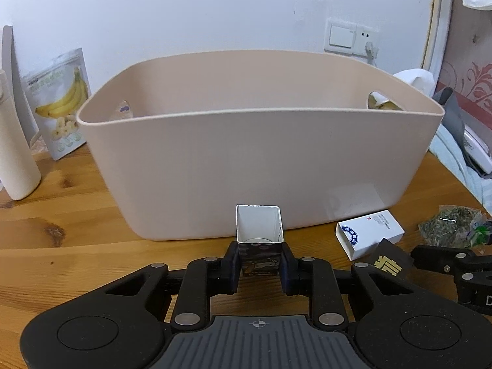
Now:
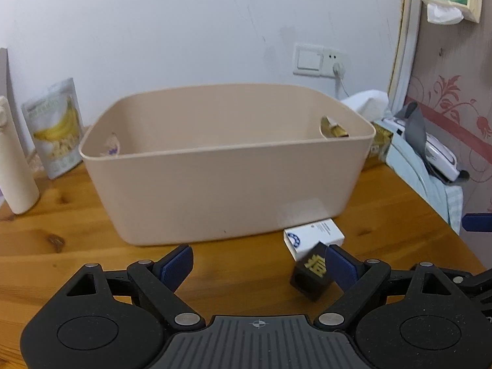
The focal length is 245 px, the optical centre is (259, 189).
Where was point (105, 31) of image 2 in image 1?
[118, 1]
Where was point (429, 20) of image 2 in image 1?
[465, 4]
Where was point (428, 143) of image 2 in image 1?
[465, 131]
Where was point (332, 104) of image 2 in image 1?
[383, 77]
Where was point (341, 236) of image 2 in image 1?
[401, 231]
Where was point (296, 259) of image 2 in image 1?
[351, 258]
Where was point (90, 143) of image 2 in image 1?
[93, 110]
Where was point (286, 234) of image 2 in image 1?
[339, 227]
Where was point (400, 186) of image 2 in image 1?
[446, 175]
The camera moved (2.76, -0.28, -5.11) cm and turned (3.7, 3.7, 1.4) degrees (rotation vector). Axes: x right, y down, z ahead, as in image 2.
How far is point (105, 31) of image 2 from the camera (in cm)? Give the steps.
In image 1: (118, 1)
Lens distortion: too large to triangulate
Estimated depth ≈ 38.2 cm
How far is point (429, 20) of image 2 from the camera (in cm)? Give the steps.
In image 1: (465, 4)
Lens distortion: too large to triangulate
Estimated depth ≈ 39.9 cm
